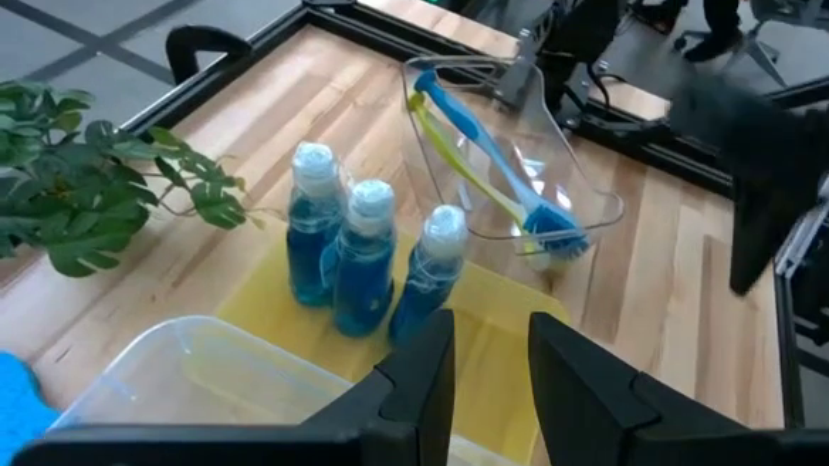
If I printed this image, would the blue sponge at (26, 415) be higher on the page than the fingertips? No.
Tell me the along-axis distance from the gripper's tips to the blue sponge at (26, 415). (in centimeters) 16.4cm.
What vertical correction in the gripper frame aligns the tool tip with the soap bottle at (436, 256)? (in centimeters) Down: 5.2cm.
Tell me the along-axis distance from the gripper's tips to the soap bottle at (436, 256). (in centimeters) 19.6cm.
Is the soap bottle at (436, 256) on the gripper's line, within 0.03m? No.
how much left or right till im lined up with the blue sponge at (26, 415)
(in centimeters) Left: 31.3cm.
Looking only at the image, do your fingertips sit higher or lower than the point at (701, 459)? Higher.
